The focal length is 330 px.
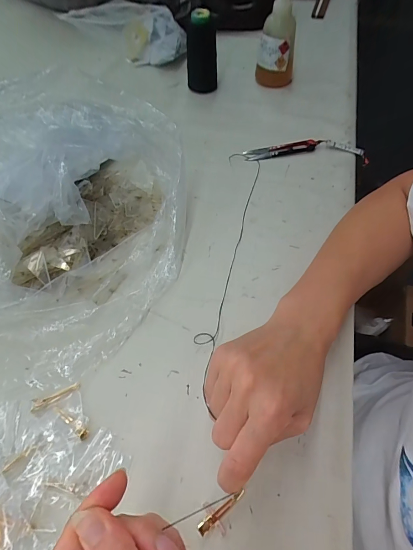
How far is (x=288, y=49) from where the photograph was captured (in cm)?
58.4

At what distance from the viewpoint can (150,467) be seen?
0.271 m

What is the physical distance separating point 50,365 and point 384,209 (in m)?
0.372

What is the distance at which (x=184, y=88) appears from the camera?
1.940ft

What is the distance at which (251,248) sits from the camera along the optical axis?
0.395 meters

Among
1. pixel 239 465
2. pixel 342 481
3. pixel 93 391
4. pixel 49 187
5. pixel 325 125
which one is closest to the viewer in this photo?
pixel 239 465

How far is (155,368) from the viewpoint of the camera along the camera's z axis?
0.319 meters

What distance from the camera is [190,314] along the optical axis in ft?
1.137

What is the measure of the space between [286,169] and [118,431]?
39.2 centimetres

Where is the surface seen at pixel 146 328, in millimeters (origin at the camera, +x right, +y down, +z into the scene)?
(-63, 56, 342)

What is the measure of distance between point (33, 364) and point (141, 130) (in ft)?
0.947

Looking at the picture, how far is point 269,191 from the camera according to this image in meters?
0.444

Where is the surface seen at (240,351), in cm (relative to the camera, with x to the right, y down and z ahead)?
(2.5, 5.8, 24.5)

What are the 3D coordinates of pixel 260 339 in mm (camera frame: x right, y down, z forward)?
(43, 52, 262)

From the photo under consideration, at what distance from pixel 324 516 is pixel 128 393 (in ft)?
0.619

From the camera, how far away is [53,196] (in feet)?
1.206

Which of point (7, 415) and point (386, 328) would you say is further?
point (386, 328)

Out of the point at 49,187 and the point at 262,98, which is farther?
the point at 262,98

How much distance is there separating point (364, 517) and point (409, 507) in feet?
0.204

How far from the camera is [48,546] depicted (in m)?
0.239

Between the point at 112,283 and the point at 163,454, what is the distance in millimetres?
183

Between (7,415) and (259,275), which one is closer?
(7,415)

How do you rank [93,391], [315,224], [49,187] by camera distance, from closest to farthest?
[93,391] < [49,187] < [315,224]
